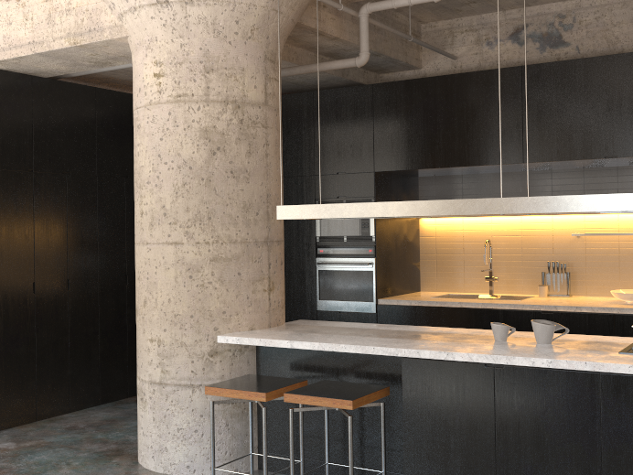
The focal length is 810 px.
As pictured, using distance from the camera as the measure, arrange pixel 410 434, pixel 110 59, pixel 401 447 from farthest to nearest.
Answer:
1. pixel 110 59
2. pixel 401 447
3. pixel 410 434

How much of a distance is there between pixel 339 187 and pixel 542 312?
2290 mm

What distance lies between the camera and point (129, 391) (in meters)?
8.04

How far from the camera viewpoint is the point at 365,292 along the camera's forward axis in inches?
309

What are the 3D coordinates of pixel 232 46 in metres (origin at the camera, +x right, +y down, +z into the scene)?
(-0.57, -1.29, 5.46)

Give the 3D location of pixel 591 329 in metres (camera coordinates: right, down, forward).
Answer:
(2.27, 0.76, 6.73)

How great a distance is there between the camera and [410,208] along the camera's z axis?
4801 mm

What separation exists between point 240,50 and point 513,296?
3.88 m

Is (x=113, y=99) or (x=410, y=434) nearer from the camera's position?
(x=410, y=434)

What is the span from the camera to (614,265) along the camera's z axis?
24.9 ft

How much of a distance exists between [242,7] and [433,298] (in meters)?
3.55

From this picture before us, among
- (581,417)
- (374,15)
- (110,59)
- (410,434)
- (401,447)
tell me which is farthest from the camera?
(374,15)

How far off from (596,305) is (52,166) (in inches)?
193

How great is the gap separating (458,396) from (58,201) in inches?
173

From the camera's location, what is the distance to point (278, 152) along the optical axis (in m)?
5.81

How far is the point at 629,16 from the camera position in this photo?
7.50 m

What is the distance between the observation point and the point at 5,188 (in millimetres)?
6817

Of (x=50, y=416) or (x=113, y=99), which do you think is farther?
(x=113, y=99)

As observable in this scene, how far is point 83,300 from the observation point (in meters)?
7.55

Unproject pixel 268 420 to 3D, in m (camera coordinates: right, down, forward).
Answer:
(-0.32, 1.24, 5.51)

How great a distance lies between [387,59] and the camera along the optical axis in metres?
8.11

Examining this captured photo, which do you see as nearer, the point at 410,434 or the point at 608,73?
the point at 410,434

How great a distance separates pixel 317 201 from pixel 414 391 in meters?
3.80
